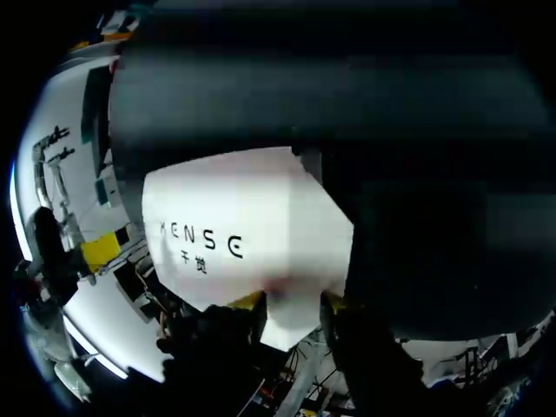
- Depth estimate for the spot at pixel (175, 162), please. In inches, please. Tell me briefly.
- The depth of the spot at pixel (175, 162) is 7.5 inches.
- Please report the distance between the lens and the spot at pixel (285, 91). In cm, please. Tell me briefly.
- The spot at pixel (285, 91) appears at a camera distance of 10.5 centimetres.
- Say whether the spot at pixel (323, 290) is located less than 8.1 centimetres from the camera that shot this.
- No.
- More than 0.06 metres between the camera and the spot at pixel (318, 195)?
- Yes.
